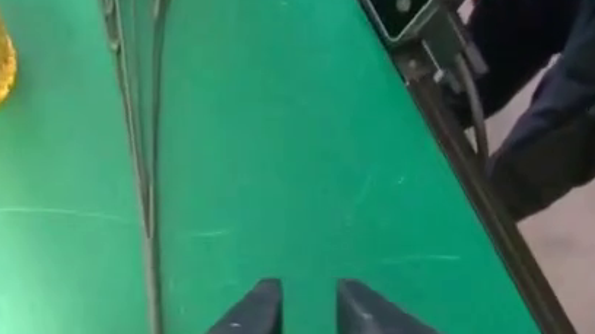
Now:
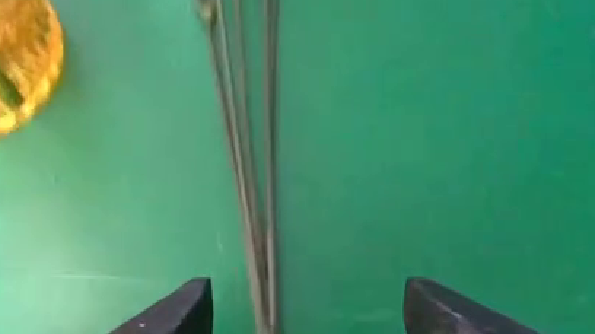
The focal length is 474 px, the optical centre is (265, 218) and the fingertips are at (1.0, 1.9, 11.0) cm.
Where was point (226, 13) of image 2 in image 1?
[127, 47]
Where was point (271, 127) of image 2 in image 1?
[155, 122]
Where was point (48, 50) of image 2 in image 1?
[9, 67]
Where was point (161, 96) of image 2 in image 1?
[83, 100]
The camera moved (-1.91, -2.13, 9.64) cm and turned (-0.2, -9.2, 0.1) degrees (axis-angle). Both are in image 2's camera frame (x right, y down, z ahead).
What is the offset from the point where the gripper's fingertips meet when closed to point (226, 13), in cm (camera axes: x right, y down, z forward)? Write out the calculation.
In image 1: (127, 47)
Lens distortion: small
With the camera's turn undone = (127, 47) rotated by (0.2, 9.2, -0.1) degrees = (206, 51)
Disparity in y = 51 - 13 = 38 px
Pixels from centre = 51 - 218 = -167 px
Depth = (focal length * move down - pixels from centre * move ahead) / disparity = (474 * (-2.13) - (-167) * 9.64) / 38 = (-1009.62 - (-1609.88)) / 38 = 600.26 / 38 = 15.8 cm
Right of the camera = (x - centre x) * depth / focal length = (226 - 265) * 15.8 / 474 = -1.3 cm
Down from the camera = (y - centre y) * depth / focal length = (13 - 218) * 15.8 / 474 = -6.8 cm
Offset = (right, down, depth) - fingertips = (-1.3, -6.8, 15.8) - (1.0, 1.9, 11.0) = (-2.3, -8.7, 4.8) cm
If I closed now, would that point be between the fingertips? no
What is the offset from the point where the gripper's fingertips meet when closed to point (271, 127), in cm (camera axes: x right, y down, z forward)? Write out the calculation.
In image 1: (155, 122)
Lens distortion: small
With the camera's turn undone = (155, 122) rotated by (0.2, 9.2, -0.1) degrees = (233, 123)
Disparity in x = 233 - 271 = -38 px
Pixels from centre = 233 - 265 = -32 px
Depth = (focal length * move right - pixels from centre * move ahead) / disparity = (474 * (-1.91) - (-32) * 9.64) / (-38) = (-905.34 - (-308.48)) / (-38) = -596.86 / (-38) = 15.7 cm
Right of the camera = (x - centre x) * depth / focal length = (271 - 265) * 15.7 / 474 = 0.2 cm
Down from the camera = (y - centre y) * depth / focal length = (127 - 218) * 15.7 / 474 = -3.0 cm
Offset = (right, down, depth) - fingertips = (0.2, -3.0, 15.7) - (1.0, 1.9, 11.0) = (-0.8, -4.9, 4.7) cm
If I closed now, would that point be between the fingertips? no
